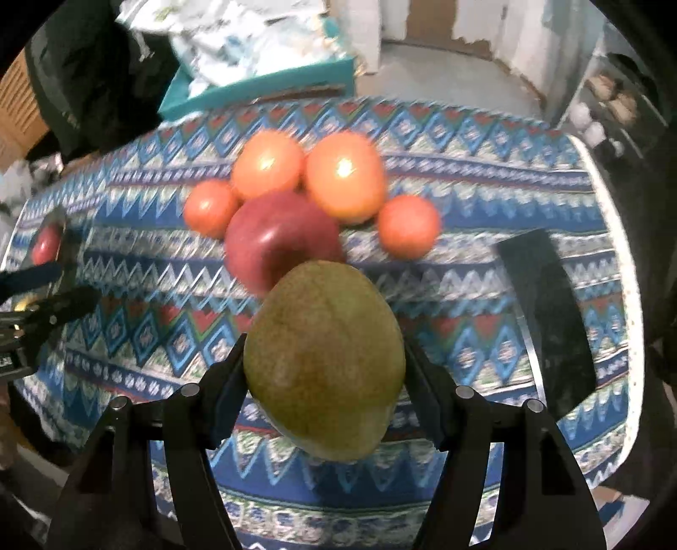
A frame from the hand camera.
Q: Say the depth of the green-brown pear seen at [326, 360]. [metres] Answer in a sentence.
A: The depth is 0.080 metres.
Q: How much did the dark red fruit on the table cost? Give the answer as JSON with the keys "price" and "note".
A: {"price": null, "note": "The price can't be told from the photo."}
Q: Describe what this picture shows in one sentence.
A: A black two-fingered gripper is over a table covered with a blue patterned cloth, with a large green-brown fruit between its fingers, several orange and red fruits behind it, and a flat dark object to the right.
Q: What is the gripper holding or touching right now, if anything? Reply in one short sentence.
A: The gripper is holding a large green-brown fruit between its two black fingers.
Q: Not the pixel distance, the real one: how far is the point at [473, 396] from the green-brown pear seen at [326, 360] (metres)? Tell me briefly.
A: Just about 0.051 metres.
